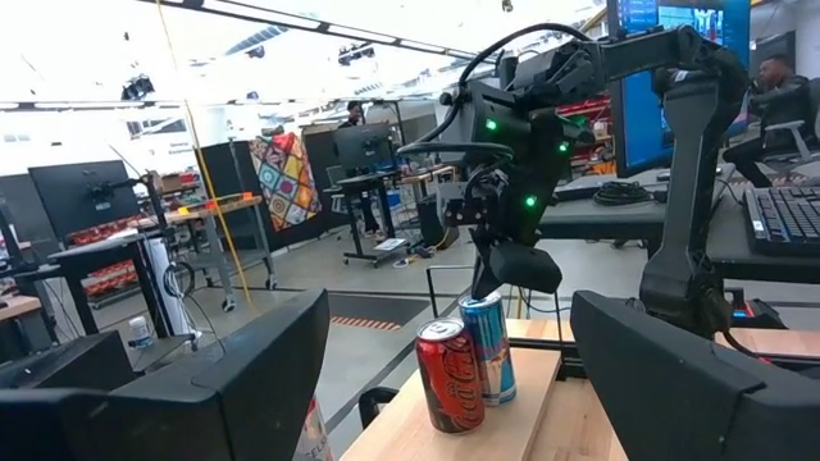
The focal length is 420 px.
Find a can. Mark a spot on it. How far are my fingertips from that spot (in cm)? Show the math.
Where the fingertips would meet: at (452, 306), depth ≈ 11.0 cm
Can: at (449, 369), depth ≈ 45.4 cm
Ahead = object depth − fingertip depth = 45.4 − 11.0 = 34.4 cm
Right of the fingertips ≈ 2.9 cm
Down from the fingertips ≈ 12.9 cm
Total distance = √(ahead² + right² + down²) = √(34.4² + 2.9² + 12.9²) = 36.9 cm
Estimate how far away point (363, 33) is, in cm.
484.0
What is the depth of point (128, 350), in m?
3.04
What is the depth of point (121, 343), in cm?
222.4
